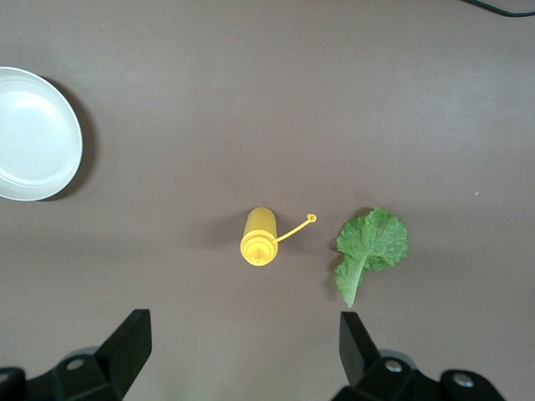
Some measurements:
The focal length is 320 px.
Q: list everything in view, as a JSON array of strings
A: ["white plate", "yellow bottle-like object with a thin strap", "green leaf", "black gripper fingers", "dark cable"]
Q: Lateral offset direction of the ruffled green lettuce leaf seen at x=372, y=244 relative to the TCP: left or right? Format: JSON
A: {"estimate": "right"}
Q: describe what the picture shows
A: A gray-brown surface seen from above with a white plate at the left, a small yellow bottle-like object in the middle, a green leaf to its right, and two black gripper fingers at the bottom.
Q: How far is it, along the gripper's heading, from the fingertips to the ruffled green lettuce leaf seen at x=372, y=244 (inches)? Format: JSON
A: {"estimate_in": 14.5}
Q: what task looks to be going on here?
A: Probably tabletop pick and place
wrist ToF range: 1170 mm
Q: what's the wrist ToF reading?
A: The wrist ToF reads 1170 mm.
